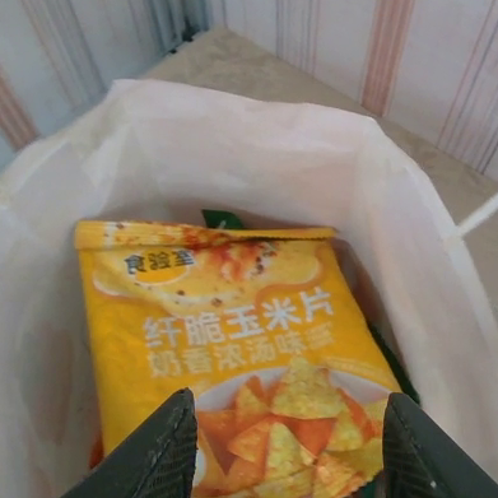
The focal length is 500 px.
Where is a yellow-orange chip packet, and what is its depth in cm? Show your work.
Position in the image: (243, 317)
Edges: (99, 393), (381, 354)
Apparent span = sqrt((381 - 99)^2 + (393 - 354)^2) = 285 px
Real span: about 12.0 cm
Distance = focal length * real span / apparent span = 500 * 12.0 / 285 = 21.1 cm
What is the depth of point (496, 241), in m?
0.485
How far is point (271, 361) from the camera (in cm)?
22.1
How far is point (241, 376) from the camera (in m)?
0.213
